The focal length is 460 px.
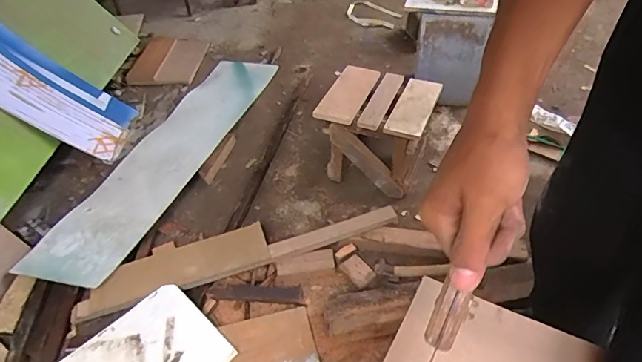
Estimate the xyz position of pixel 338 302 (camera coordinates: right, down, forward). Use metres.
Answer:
(0.042, 0.285, 1.080)

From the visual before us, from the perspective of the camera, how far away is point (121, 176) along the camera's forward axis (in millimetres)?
1427

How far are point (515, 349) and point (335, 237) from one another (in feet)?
2.572

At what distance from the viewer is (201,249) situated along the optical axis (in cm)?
119.2

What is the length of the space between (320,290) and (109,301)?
49.5 cm

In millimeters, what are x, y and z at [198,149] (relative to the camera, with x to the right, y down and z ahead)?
(-404, -105, 1516)

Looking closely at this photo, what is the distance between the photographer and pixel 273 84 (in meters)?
1.913

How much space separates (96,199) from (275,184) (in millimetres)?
532

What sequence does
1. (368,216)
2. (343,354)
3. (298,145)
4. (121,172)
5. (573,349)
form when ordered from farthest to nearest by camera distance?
1. (298,145)
2. (121,172)
3. (368,216)
4. (343,354)
5. (573,349)

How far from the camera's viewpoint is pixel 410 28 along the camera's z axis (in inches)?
88.81

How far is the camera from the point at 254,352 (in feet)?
3.318

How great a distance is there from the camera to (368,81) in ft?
4.632

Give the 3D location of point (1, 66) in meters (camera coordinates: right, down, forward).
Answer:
(-0.961, -0.344, 1.382)

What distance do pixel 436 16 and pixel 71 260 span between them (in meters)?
1.364

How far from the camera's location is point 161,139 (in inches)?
60.75

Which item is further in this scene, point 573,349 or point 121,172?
point 121,172

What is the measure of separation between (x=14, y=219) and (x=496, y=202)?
4.513ft

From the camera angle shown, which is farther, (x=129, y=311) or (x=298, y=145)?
(x=298, y=145)

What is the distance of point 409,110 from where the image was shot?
1293mm

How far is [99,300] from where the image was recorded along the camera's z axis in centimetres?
107.6

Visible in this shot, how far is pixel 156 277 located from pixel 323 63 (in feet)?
4.257

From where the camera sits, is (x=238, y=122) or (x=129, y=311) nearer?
(x=129, y=311)

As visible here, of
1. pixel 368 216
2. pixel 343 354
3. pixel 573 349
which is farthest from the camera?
pixel 368 216
